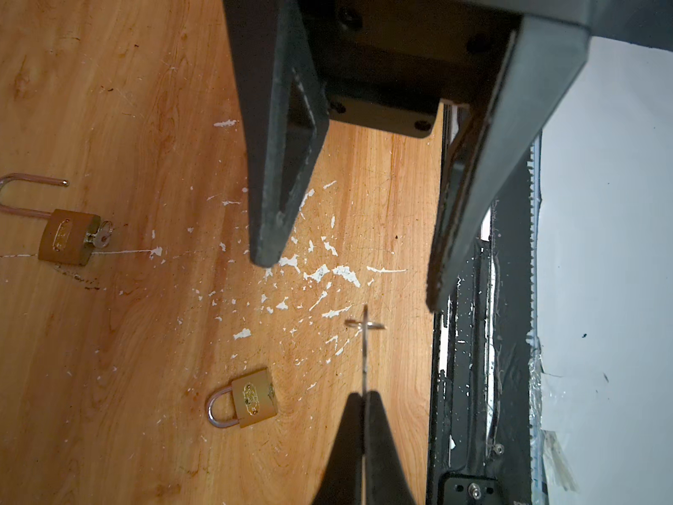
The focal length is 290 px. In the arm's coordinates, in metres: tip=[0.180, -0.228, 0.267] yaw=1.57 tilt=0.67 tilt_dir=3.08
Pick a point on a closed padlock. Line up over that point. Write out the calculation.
Closed padlock: pixel (252, 398)
Spot straight below the gripper: (348, 335)
Offset right in the picture ≈ -0.106 m
Offset up in the picture ≈ -0.060 m
Picture right, in the arm's axes = (cos(yaw), sin(yaw)) = (cos(1.57), sin(1.57)) = (0.001, 1.000)
Picture up, in the arm's axes = (-sin(yaw), cos(yaw)) = (-1.000, 0.001)
Move = offset right · picture right + offset up · picture up = -0.106 · (0.001, 1.000) + (-0.060) · (-1.000, 0.001) = (0.060, -0.106) m
New position = tip + move = (0.180, -0.228) + (0.060, -0.106) = (0.240, -0.334) m
Distance to move = √(0.060² + (-0.106)²) = 0.122 m
Lined up to begin with (within 0.02 m)? 0.122 ≥ 0.02, so no
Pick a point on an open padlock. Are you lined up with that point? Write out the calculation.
Open padlock: pixel (66, 237)
Spot straight below the gripper: (348, 335)
Offset right in the picture ≈ -0.324 m
Offset up in the picture ≈ 0.105 m
Picture right, in the arm's axes = (cos(yaw), sin(yaw)) = (cos(1.57), sin(1.57)) = (0.001, 1.000)
Picture up, in the arm's axes = (-sin(yaw), cos(yaw)) = (-1.000, 0.001)
Move = offset right · picture right + offset up · picture up = -0.324 · (0.001, 1.000) + 0.105 · (-1.000, 0.001) = (-0.105, -0.324) m
New position = tip + move = (0.180, -0.228) + (-0.105, -0.324) = (0.075, -0.552) m
Distance to move = √((-0.105)² + (-0.324)²) = 0.341 m
Lined up (within 0.02 m)? 0.341 ≥ 0.02, so no
